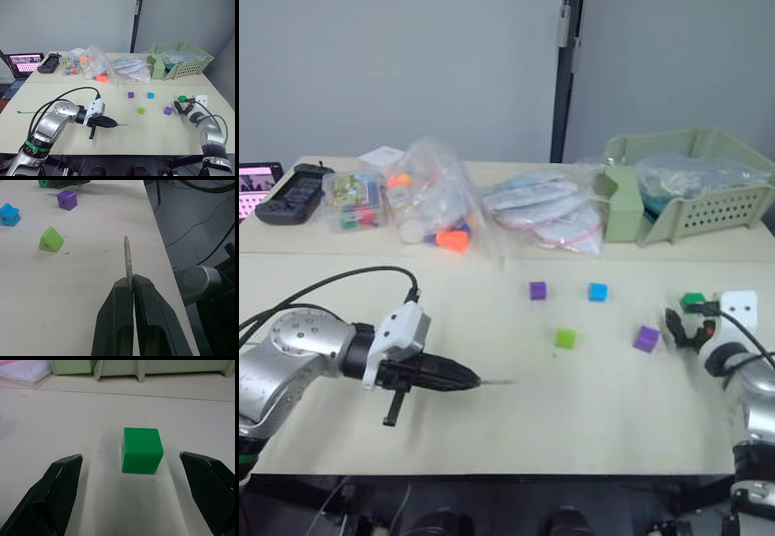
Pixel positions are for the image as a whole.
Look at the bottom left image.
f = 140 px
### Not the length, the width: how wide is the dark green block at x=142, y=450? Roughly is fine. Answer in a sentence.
The breadth of the dark green block at x=142, y=450 is about 3 centimetres.

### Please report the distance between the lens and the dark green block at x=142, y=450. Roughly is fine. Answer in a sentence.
From where the picture was taken, the dark green block at x=142, y=450 is about 10 centimetres away.

